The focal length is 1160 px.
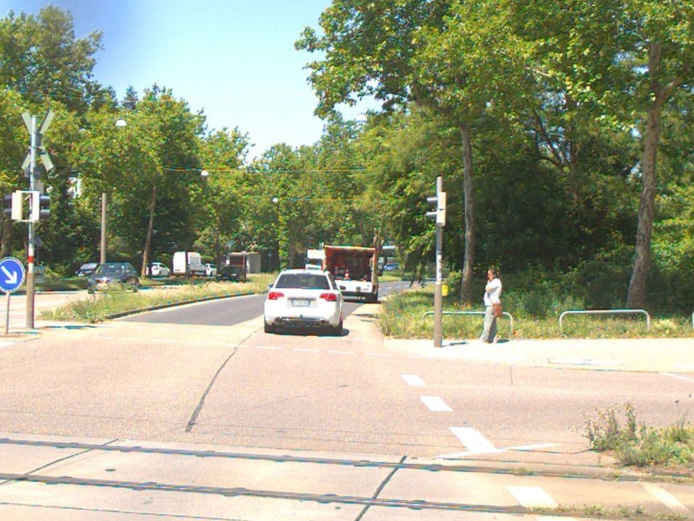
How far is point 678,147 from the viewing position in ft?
140

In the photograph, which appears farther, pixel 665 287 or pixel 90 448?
pixel 665 287

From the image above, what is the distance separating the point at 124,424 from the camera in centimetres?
1084

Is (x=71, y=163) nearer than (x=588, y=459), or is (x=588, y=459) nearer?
(x=588, y=459)

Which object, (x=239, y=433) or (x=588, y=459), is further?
(x=239, y=433)

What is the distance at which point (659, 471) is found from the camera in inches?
360

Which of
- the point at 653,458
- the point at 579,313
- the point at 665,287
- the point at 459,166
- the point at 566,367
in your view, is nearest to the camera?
the point at 653,458

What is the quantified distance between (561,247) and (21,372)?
28865 millimetres

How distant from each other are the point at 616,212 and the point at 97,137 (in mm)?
32618

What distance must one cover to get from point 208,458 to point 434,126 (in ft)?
115

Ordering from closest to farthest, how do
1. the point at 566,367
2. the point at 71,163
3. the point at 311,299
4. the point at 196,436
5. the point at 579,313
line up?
the point at 196,436 < the point at 566,367 < the point at 311,299 < the point at 579,313 < the point at 71,163

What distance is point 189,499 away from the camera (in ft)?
24.8

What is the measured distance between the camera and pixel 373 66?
113 feet

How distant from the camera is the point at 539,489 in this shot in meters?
8.22

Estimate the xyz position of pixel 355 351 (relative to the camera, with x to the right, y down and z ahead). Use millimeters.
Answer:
(161, 1607, 21651)

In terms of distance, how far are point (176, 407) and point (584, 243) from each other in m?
33.7

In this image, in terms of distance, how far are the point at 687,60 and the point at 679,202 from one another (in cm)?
1373

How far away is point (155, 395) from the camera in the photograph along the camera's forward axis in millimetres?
13174

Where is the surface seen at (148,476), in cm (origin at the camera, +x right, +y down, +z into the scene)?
(-145, 150, 837)

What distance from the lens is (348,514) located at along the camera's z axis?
7266 mm

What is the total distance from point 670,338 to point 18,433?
56.7 feet

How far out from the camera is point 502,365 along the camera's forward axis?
19.7m

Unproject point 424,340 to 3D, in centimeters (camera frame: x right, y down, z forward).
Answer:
(162, 159, 2435)
